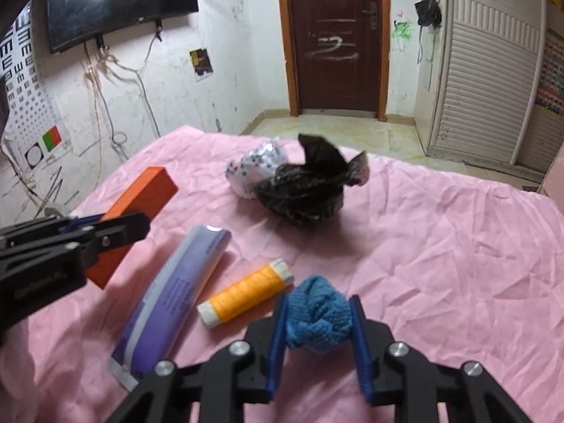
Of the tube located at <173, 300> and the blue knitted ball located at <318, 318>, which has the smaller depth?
blue knitted ball
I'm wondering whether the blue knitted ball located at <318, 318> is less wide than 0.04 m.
yes
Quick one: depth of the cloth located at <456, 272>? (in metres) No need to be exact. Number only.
0.14
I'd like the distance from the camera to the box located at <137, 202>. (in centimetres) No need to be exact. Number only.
13
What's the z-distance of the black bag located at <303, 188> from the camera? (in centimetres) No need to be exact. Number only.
14
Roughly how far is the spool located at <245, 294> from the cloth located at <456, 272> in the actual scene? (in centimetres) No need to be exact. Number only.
13
